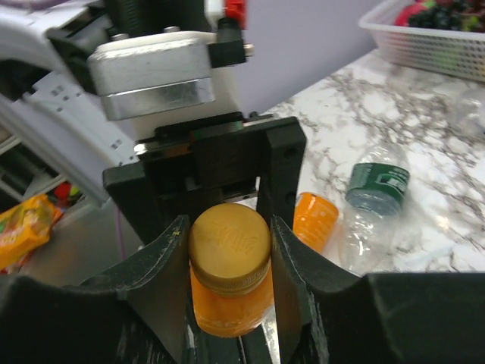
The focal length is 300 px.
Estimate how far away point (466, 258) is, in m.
0.331
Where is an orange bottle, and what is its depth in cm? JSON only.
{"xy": [229, 240], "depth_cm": 13.7}
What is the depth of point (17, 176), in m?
2.305
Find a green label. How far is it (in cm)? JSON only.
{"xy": [388, 178], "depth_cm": 39.1}
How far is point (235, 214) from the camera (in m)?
0.145
